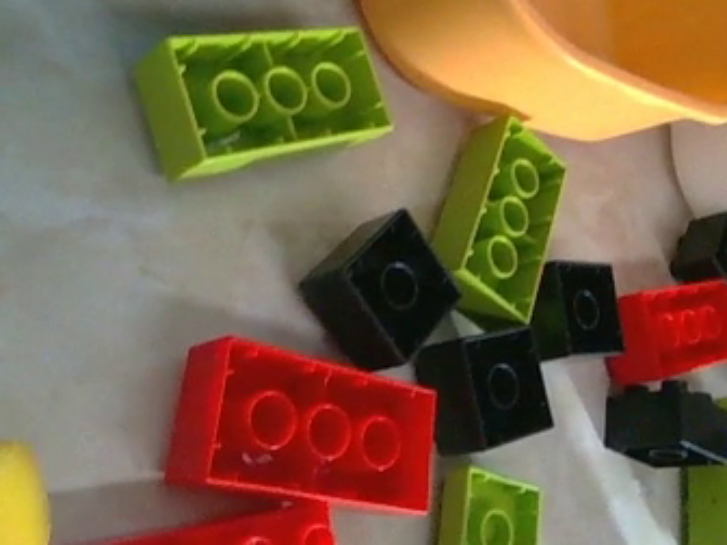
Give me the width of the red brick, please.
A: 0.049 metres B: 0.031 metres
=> B
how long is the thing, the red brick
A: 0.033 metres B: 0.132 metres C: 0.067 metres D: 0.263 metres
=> C
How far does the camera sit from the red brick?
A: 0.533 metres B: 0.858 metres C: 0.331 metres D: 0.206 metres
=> D
